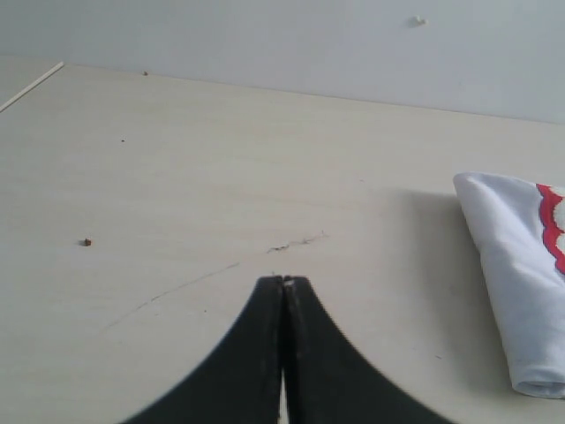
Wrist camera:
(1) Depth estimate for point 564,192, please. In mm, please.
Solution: Roughly 413mm
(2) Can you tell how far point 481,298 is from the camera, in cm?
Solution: Roughly 35.7cm
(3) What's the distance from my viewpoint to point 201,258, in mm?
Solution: Roughly 364mm
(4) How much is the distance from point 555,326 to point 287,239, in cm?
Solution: Roughly 20.8cm
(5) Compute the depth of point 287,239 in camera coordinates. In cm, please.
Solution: Roughly 39.2cm
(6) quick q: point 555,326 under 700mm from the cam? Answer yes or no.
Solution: Yes
